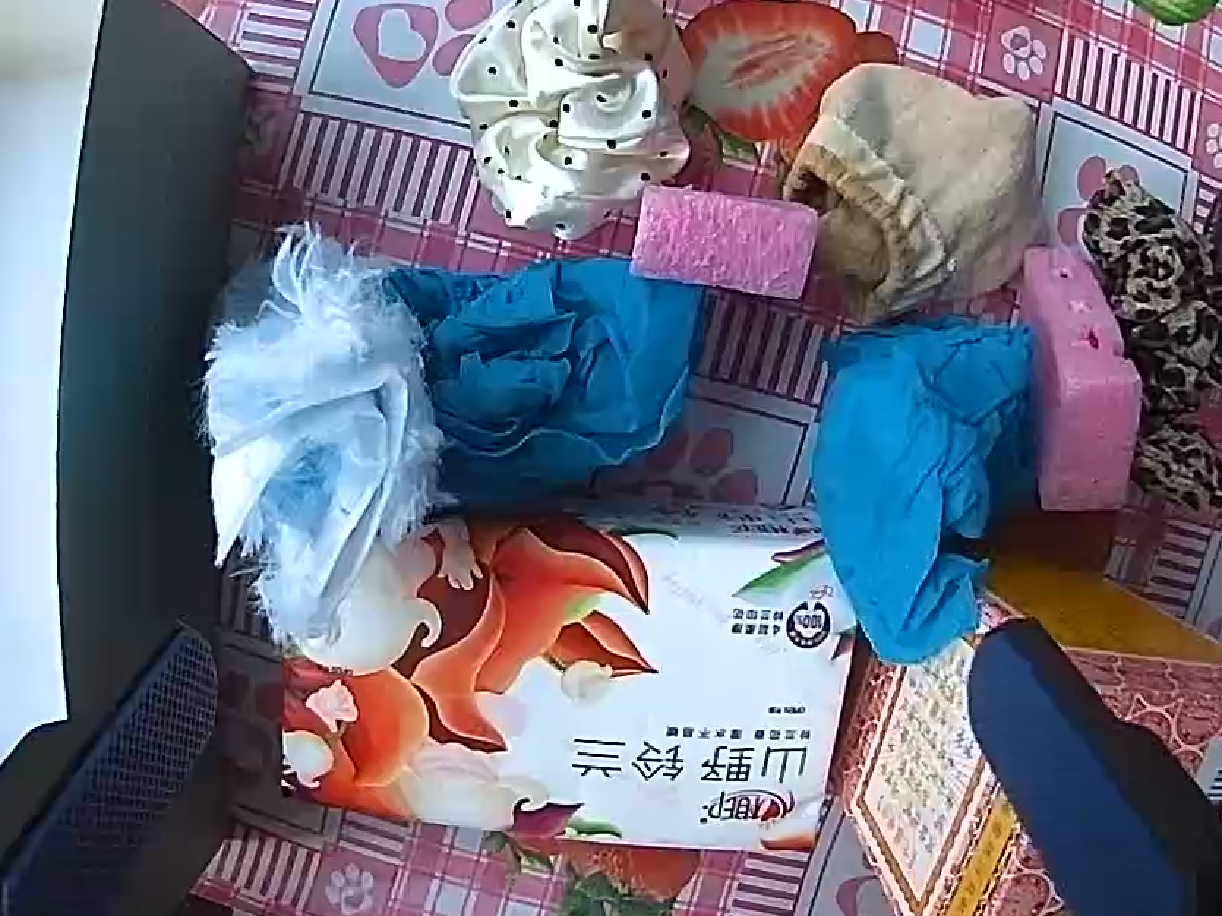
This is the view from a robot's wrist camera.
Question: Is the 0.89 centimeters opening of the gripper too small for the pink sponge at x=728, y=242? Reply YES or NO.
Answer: YES.

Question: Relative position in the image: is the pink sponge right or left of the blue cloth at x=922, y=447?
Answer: left

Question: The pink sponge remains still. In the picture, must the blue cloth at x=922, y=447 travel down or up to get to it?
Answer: up

